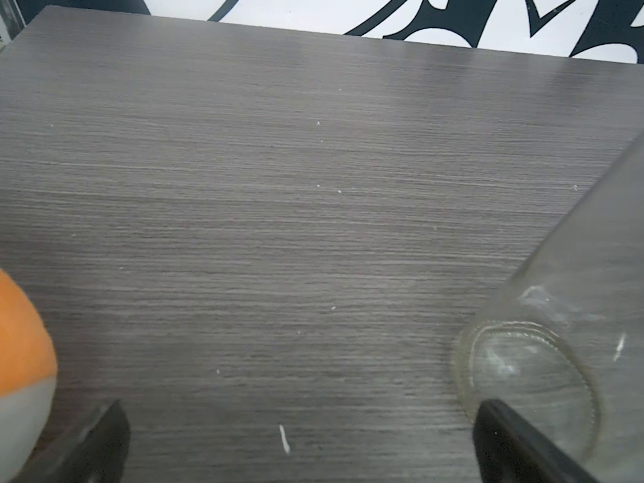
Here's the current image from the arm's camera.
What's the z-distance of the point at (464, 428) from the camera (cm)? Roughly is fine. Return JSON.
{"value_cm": 18}

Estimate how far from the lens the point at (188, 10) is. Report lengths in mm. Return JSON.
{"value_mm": 383}

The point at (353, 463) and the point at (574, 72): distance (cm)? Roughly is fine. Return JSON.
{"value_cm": 48}

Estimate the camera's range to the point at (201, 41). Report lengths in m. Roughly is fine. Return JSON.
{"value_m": 0.36}

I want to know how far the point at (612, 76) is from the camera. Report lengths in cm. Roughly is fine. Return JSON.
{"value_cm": 44}

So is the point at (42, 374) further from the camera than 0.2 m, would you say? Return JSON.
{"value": false}

